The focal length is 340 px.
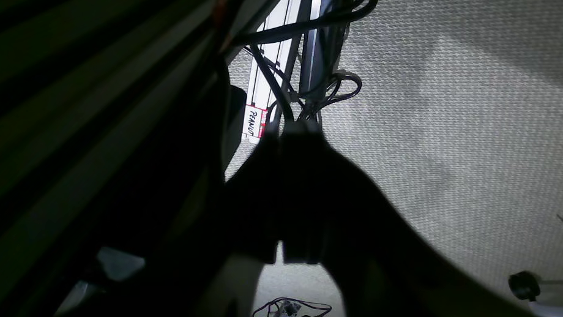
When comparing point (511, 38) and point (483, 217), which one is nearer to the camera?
point (511, 38)

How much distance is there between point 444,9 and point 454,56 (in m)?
0.08

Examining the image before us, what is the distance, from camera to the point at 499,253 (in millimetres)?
822

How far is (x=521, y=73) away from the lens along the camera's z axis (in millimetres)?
525

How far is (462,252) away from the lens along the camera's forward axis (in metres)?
0.85

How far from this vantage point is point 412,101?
606 mm

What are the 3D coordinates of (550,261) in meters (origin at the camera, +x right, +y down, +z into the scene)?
(0.668, 0.254, 0.797)

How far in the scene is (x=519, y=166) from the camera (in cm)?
64.1

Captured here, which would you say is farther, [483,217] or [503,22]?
[483,217]

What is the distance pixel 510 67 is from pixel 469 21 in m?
0.11

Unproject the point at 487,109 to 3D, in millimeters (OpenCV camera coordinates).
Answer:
(369, -87, 580)

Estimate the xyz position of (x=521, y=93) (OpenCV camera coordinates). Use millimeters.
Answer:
(408, -110, 547)

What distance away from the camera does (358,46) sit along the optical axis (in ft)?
1.85

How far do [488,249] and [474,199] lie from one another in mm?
193

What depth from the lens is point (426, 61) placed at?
552 millimetres

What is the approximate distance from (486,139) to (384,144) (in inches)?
7.46

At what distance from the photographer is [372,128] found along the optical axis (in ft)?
2.19

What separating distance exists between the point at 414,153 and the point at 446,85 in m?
0.16

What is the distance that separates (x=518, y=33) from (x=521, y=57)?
41 millimetres

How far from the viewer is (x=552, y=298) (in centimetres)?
86.8
